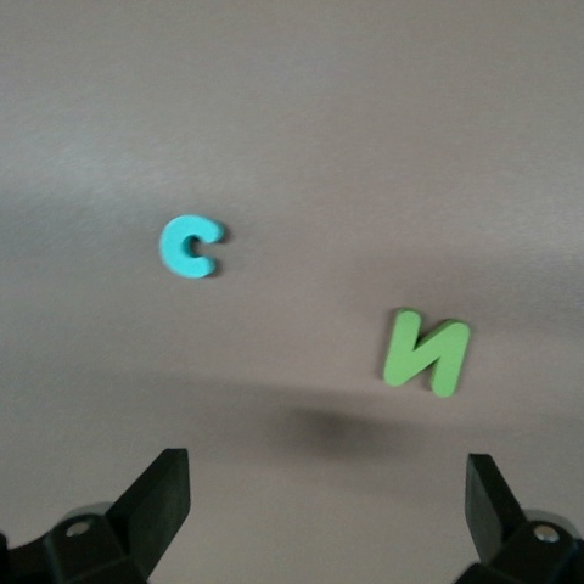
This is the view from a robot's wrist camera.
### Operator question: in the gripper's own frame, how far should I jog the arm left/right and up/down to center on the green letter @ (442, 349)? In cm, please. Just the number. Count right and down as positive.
+4.4, -3.9

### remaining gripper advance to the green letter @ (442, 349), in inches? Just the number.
1.2

